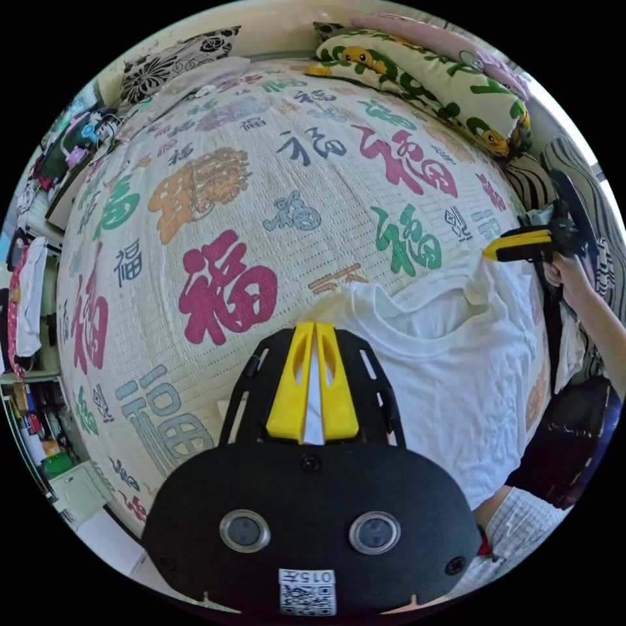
Prompt: Let me know the depth of point <235, 289>.
Response: 21.2 cm.

Prompt: Work out how far point <205, 331> is from the camera's viewpoint.
Response: 20.4 cm.

Prompt: Point <410, 318> is how far from the camera?
Response: 22.4 cm.

Prompt: Find the depth of point <344, 207>.
Response: 23.2 cm.

Prompt: Report the depth value at point <202, 376>.
Response: 19.9 cm.

